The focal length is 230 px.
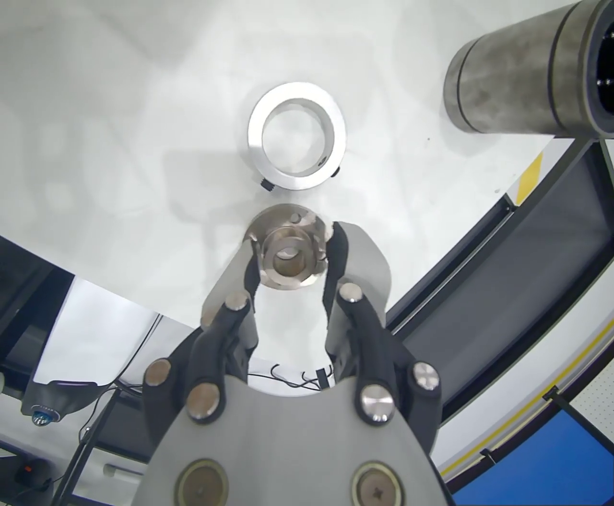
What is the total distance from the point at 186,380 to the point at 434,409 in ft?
0.23

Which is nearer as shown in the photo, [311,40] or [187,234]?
[311,40]

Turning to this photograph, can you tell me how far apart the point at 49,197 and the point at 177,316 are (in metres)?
0.10

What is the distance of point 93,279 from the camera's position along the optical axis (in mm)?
141

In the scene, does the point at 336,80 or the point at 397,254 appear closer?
the point at 336,80

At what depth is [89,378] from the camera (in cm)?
45.8

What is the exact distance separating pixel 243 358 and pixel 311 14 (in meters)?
0.15

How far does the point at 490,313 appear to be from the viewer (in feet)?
1.64

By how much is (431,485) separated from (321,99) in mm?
135

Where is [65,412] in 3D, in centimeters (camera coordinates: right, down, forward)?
(-51.9, 37.3, 46.6)

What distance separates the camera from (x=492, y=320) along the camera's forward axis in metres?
0.51

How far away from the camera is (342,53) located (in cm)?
10.8

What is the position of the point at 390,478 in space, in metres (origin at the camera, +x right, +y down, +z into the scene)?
(0.020, 0.049, 0.045)

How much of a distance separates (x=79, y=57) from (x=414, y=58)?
0.16 meters

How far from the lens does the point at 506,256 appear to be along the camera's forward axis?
43.7 centimetres

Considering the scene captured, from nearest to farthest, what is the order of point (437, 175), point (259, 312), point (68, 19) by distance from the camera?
point (68, 19) < point (437, 175) < point (259, 312)

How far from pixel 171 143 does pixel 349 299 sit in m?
0.12

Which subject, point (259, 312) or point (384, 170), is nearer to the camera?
point (384, 170)

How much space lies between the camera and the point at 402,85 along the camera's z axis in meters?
0.12

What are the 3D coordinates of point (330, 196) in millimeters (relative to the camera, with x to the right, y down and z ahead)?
(19, -30, 138)

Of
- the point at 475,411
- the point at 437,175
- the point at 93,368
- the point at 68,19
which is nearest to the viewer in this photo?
the point at 68,19

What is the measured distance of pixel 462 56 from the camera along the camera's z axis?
10.6 cm

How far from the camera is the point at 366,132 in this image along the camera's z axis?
0.12 meters
